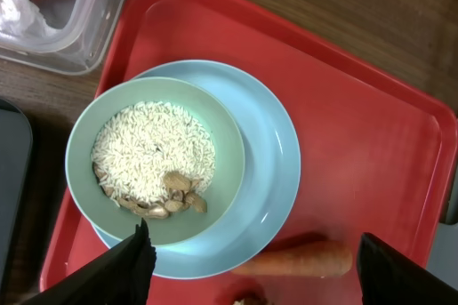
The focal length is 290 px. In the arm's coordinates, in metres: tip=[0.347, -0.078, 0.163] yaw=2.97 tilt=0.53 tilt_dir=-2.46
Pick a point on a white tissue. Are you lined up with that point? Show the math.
White tissue: at (3, 8)
Where the gripper would land: (187, 175)
Gap right in the picture ≈ -0.114 m
Gap up in the picture ≈ 0.112 m
Picture right, in the arm's axes = (cos(yaw), sin(yaw)) = (cos(2.97), sin(2.97)) = (-0.985, 0.171)
Picture up, in the arm's axes = (-sin(yaw), cos(yaw)) = (-0.171, -0.985)
Move = gap right × picture right + gap up × picture up = -0.114 × (-0.985, 0.171) + 0.112 × (-0.171, -0.985) = (0.093, -0.130) m
Target = tip + move = (0.347, -0.078) + (0.093, -0.130) = (0.440, -0.208) m
Length of the move = √(0.093² + (-0.130)²) = 0.160 m
Lined up (within 0.02 m)? 0.160 ≥ 0.02, so no
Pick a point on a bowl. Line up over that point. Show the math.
Bowl: at (179, 228)
Where the gripper would land: (187, 175)
Gap right in the picture ≈ -0.009 m
Gap up in the picture ≈ -0.038 m
Picture right, in the arm's axes = (cos(yaw), sin(yaw)) = (cos(2.97), sin(2.97)) = (-0.985, 0.171)
Picture up, in the arm's axes = (-sin(yaw), cos(yaw)) = (-0.171, -0.985)
Move = gap right × picture right + gap up × picture up = -0.009 × (-0.985, 0.171) + (-0.038) × (-0.171, -0.985) = (0.015, 0.036) m
Target = tip + move = (0.347, -0.078) + (0.015, 0.036) = (0.362, -0.042) m
Length of the move = √(0.015² + 0.036²) = 0.039 m
Lined up to begin with (within 0.02 m)? 0.039 ≥ 0.02, so no
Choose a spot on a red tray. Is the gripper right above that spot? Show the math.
Red tray: at (378, 131)
Where the gripper would land: (187, 175)
Gap right in the picture ≈ 0.222 m
Gap up in the picture ≈ 0.036 m
Picture right, in the arm's axes = (cos(yaw), sin(yaw)) = (cos(2.97), sin(2.97)) = (-0.985, 0.171)
Picture up, in the arm's axes = (-sin(yaw), cos(yaw)) = (-0.171, -0.985)
Move = gap right × picture right + gap up × picture up = 0.222 × (-0.985, 0.171) + 0.036 × (-0.171, -0.985) = (-0.225, 0.003) m
Target = tip + move = (0.347, -0.078) + (-0.225, 0.003) = (0.122, -0.075) m
Length of the move = √((-0.225)² + 0.003²) = 0.225 m
Lined up (within 0.02 m)? 0.225 ≥ 0.02, so no
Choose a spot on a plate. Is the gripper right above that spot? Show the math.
Plate: at (198, 259)
Where the gripper would land: (187, 175)
Gap right in the picture ≈ 0.013 m
Gap up in the picture ≈ -0.079 m
Picture right, in the arm's axes = (cos(yaw), sin(yaw)) = (cos(2.97), sin(2.97)) = (-0.985, 0.171)
Picture up, in the arm's axes = (-sin(yaw), cos(yaw)) = (-0.171, -0.985)
Move = gap right × picture right + gap up × picture up = 0.013 × (-0.985, 0.171) + (-0.079) × (-0.171, -0.985) = (0.001, 0.080) m
Target = tip + move = (0.347, -0.078) + (0.001, 0.080) = (0.348, 0.002) m
Length of the move = √(0.001² + 0.080²) = 0.080 m
Lined up (within 0.02 m)? 0.080 ≥ 0.02, so no
